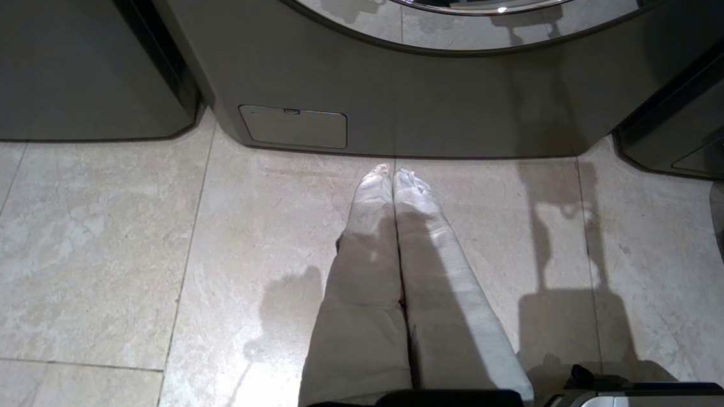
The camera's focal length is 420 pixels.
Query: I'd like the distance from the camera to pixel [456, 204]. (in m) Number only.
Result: 0.730
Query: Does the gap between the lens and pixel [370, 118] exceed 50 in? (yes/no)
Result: no
